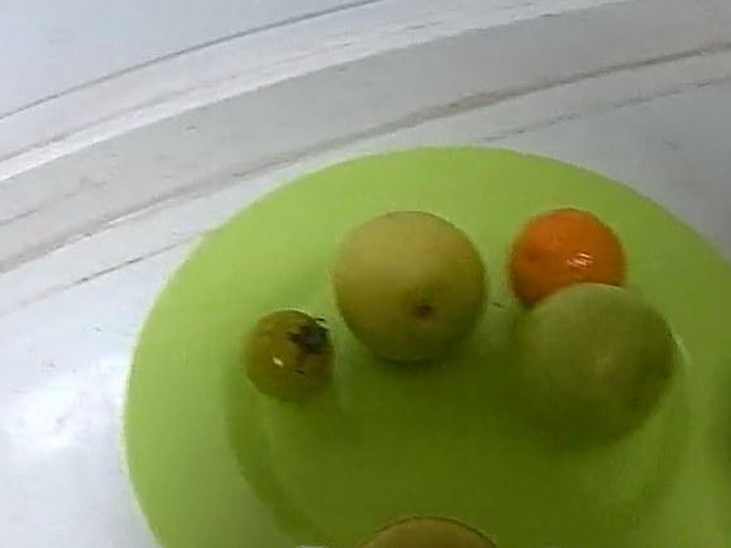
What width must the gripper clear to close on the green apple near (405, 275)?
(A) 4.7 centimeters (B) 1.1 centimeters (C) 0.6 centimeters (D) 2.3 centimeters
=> A
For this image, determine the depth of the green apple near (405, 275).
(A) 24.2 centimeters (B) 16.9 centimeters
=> A
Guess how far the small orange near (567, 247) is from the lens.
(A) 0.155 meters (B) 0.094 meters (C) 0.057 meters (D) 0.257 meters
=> D
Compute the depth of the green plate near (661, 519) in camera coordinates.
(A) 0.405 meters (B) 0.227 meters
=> B
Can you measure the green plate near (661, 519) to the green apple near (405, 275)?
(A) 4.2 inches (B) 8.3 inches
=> A
